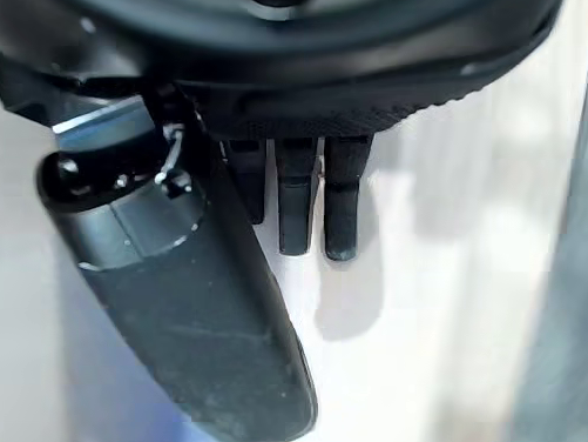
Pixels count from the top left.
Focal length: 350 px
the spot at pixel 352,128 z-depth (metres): 0.070
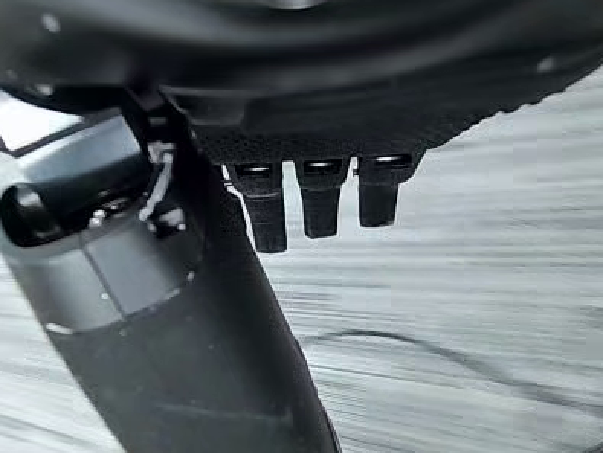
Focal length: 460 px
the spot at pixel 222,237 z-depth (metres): 0.065
